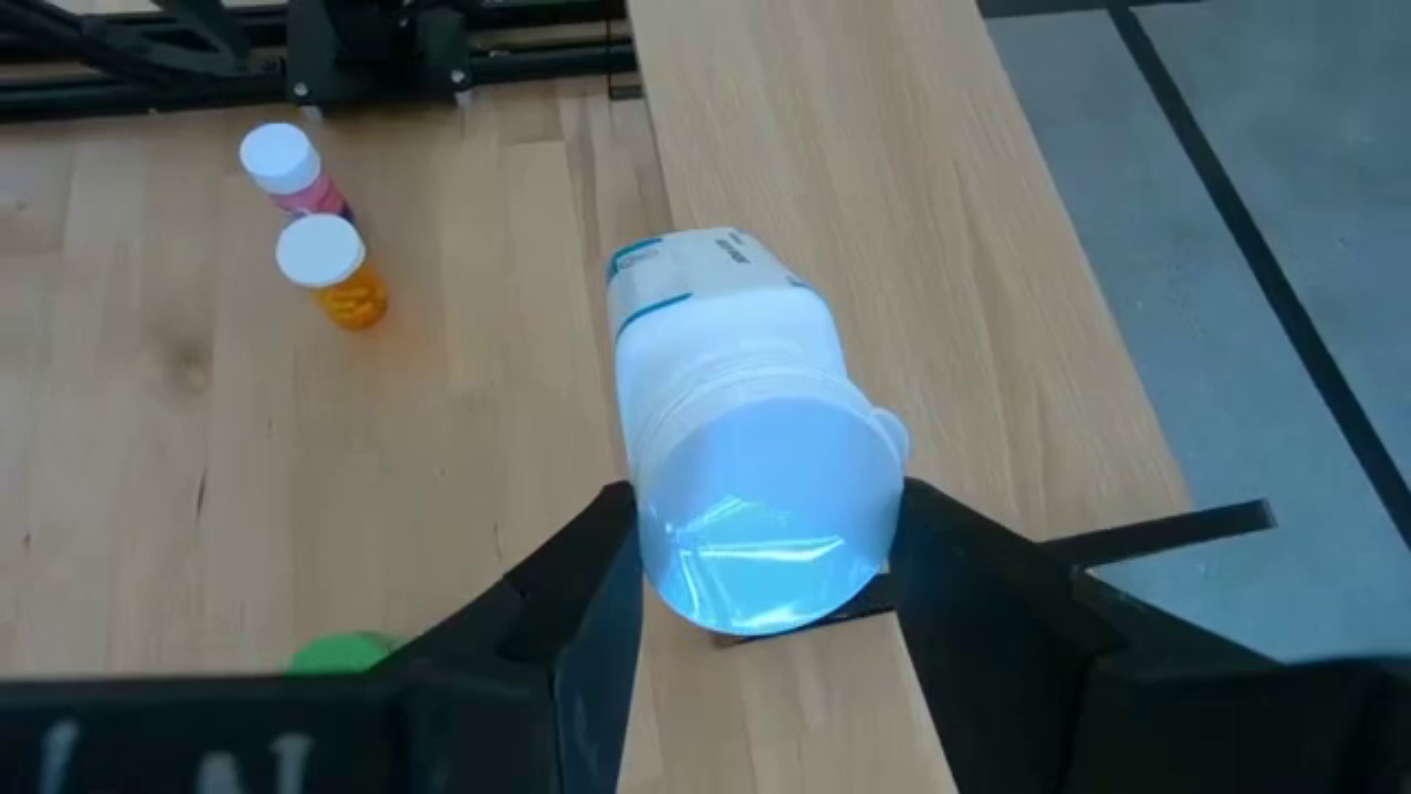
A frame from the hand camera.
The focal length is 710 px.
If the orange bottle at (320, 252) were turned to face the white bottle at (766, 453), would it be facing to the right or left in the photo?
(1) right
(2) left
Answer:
(1) right
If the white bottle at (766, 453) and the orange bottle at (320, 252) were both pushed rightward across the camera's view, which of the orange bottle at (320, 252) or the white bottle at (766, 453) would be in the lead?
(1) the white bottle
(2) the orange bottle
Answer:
(1) the white bottle
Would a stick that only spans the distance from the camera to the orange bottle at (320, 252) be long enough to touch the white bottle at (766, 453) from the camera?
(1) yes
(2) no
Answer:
(1) yes
